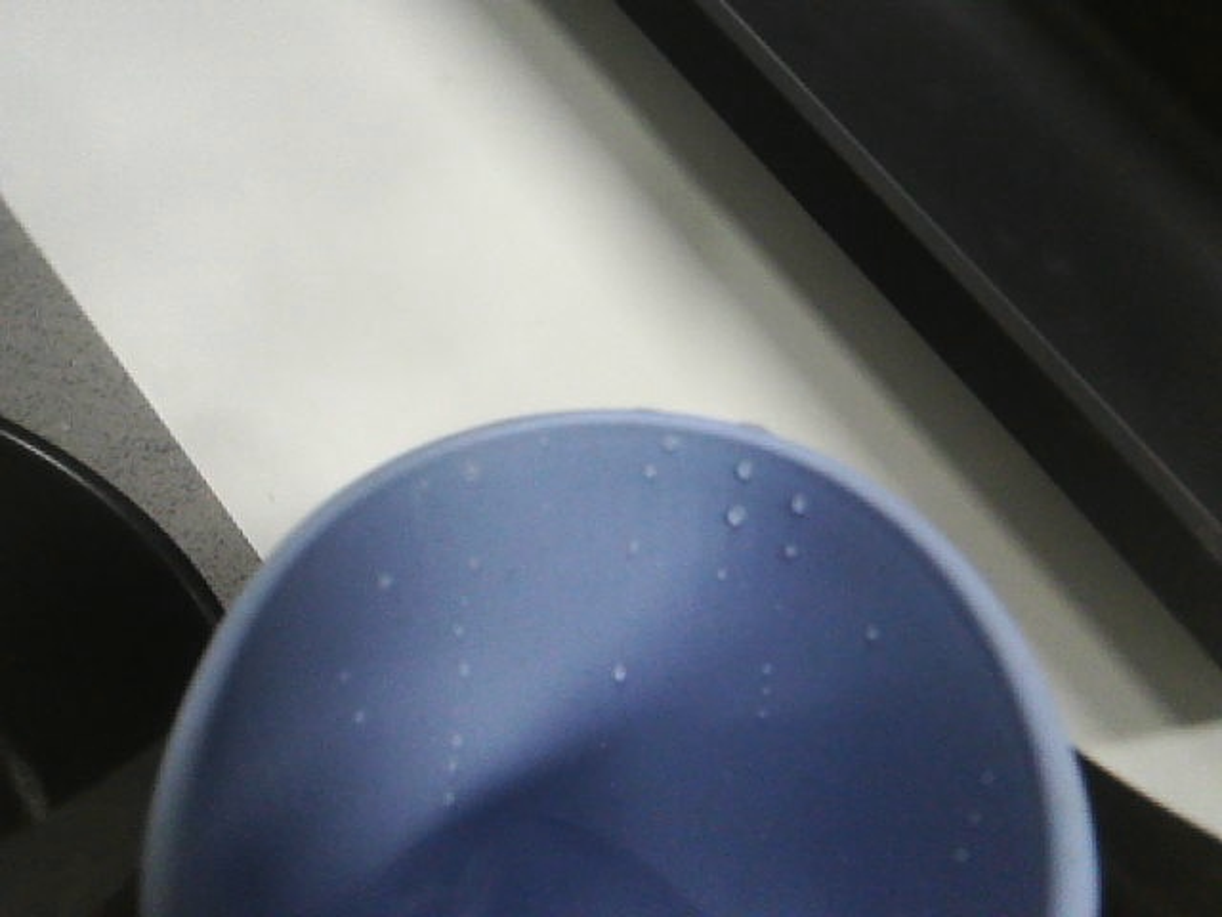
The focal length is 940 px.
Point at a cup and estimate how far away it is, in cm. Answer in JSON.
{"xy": [631, 690], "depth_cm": 11.9}
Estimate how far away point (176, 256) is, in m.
0.45
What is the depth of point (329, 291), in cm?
42.2
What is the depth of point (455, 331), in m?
0.40
